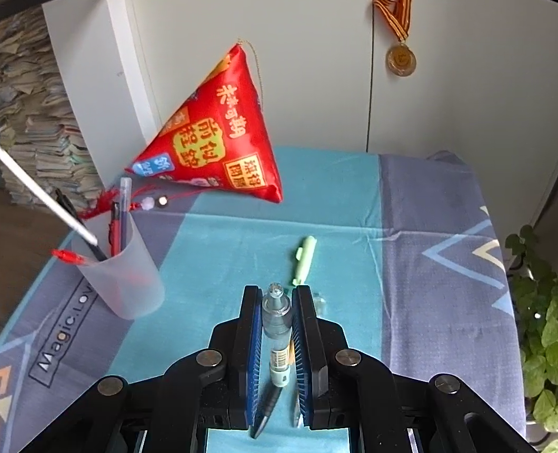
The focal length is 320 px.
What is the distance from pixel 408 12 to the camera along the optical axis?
47.5cm

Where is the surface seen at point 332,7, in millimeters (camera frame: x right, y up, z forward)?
(105, 416, 511)

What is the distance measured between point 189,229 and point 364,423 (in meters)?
0.38

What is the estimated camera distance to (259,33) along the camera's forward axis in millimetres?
578

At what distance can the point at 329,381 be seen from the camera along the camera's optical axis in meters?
0.08

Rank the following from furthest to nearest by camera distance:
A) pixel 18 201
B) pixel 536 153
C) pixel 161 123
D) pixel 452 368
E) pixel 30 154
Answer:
1. pixel 18 201
2. pixel 30 154
3. pixel 161 123
4. pixel 536 153
5. pixel 452 368

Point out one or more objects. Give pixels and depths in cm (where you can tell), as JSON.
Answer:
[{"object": "clear grey-green pen", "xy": [275, 325]}, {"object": "red pyramid-shaped cushion", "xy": [215, 141], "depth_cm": 38.3}, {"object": "light green pen", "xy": [305, 259], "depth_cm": 34.8}, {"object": "cup", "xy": [122, 281], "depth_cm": 27.4}]

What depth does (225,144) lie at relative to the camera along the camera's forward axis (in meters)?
0.39

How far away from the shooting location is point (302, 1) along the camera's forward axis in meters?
0.52

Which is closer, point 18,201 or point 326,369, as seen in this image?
point 326,369

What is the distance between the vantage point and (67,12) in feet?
1.71

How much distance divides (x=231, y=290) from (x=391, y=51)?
532 millimetres

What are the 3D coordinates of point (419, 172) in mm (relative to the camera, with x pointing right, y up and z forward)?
(215, 81, 459)

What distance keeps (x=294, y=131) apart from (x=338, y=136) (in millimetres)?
102

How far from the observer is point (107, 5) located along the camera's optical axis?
1.666ft

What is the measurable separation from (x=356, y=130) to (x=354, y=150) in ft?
0.18

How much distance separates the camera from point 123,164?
839 millimetres

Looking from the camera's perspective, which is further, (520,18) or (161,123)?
(161,123)
